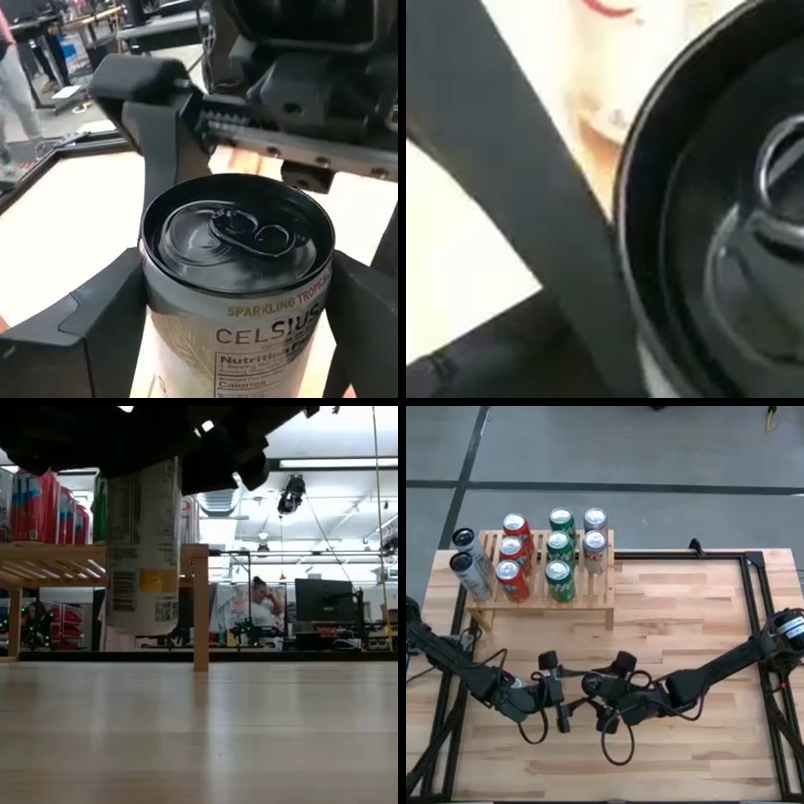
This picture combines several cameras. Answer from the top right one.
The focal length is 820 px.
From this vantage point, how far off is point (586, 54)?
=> approximately 30 centimetres
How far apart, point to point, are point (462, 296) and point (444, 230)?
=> approximately 3 centimetres
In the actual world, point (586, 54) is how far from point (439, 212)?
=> approximately 8 centimetres
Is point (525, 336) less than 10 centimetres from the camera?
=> yes
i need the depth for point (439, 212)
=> approximately 32 centimetres
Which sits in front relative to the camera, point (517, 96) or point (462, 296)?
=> point (517, 96)
